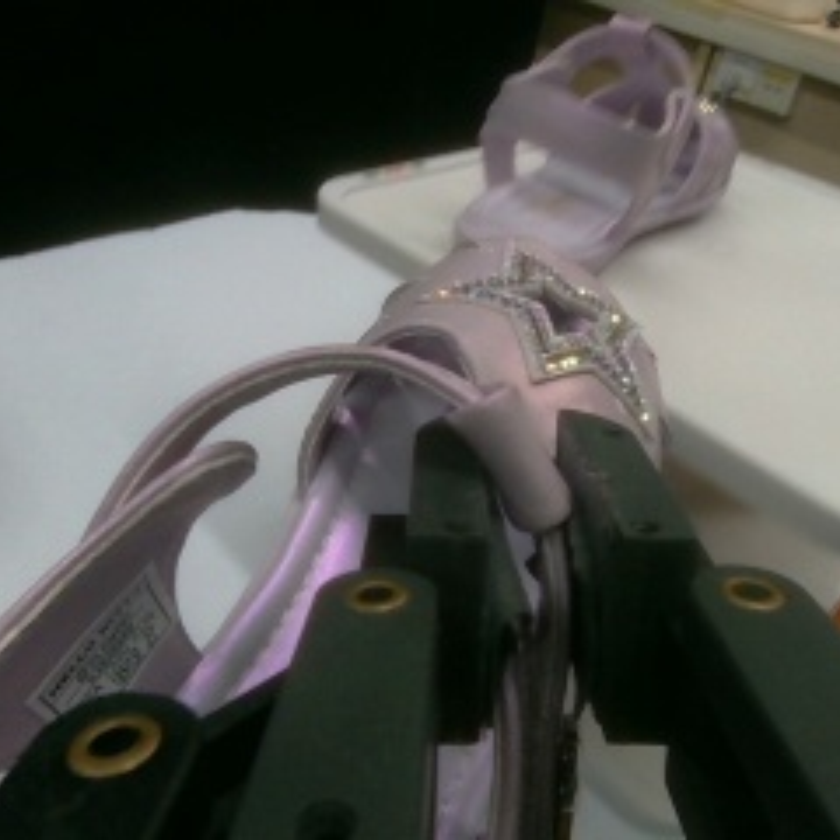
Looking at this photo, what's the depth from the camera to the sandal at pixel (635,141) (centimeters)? That's 23.7 centimeters.
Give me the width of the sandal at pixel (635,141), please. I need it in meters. It's about 0.088 meters across.
